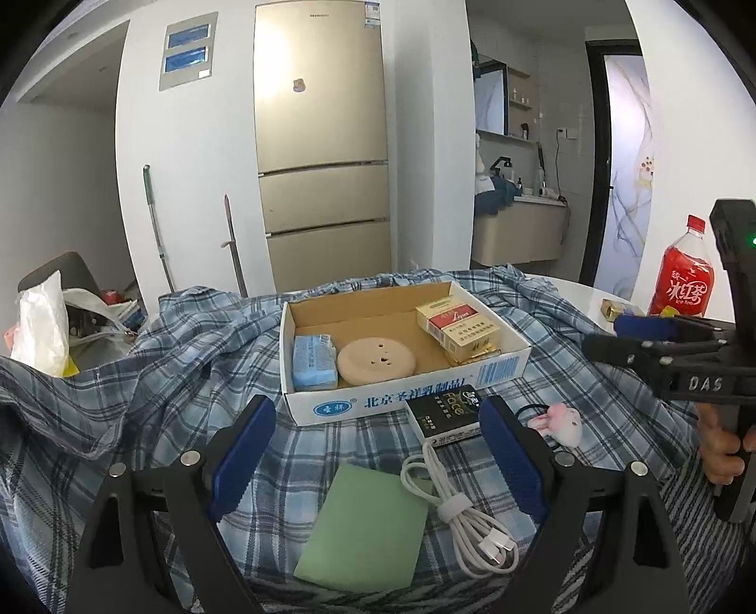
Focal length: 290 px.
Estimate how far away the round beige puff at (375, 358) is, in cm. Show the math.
True span: about 8.0 cm
Opposite edges: (337, 366), (412, 352)
Span in the image = sqrt((412 - 337)^2 + (366 - 352)^2) = 76 px
Distance = focal length * true span / span in the image = 290 * 8.0 / 76 = 30.5 cm
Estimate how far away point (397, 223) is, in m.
1.74
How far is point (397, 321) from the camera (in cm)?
39.2
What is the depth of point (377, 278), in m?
0.47
